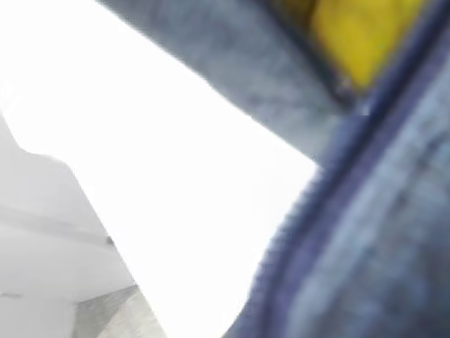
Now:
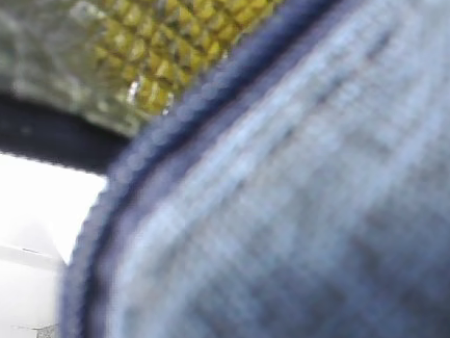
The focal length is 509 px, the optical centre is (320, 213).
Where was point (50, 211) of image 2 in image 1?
[83, 163]
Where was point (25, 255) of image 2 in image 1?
[62, 229]
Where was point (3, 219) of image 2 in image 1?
[40, 194]
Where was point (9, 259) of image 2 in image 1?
[48, 233]
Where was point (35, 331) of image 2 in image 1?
[76, 304]
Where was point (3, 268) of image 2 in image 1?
[42, 242]
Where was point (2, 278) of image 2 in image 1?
[41, 252]
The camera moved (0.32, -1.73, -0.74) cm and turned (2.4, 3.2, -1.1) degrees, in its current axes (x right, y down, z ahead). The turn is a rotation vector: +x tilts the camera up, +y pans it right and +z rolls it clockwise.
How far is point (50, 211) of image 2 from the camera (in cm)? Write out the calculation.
Match in image 1: (83, 163)
Lens distortion: small
Without the rotation = (83, 163) rotated by (-2.4, -3.2, 1.1) degrees = (49, 178)
Parallax in y = 178 - 211 = -33 px
Pixels from centre = 178 - 213 = -35 px
Depth = (focal length * move down - pixels from centre * move ahead) / parallax = (509 * (-1.73) - (-35) * (-0.74)) / (-33) = (-880.57 - 25.9) / (-33) = -906.47 / (-33) = 27.5 cm
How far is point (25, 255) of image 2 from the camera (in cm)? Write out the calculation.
Match in image 1: (62, 229)
Lens distortion: small
Without the rotation = (62, 229) rotated by (-2.4, -3.2, 1.1) degrees = (24, 246)
Parallax in y = 246 - 255 = -9 px, too small to triangulate
Estimated depth: about 94.0 cm
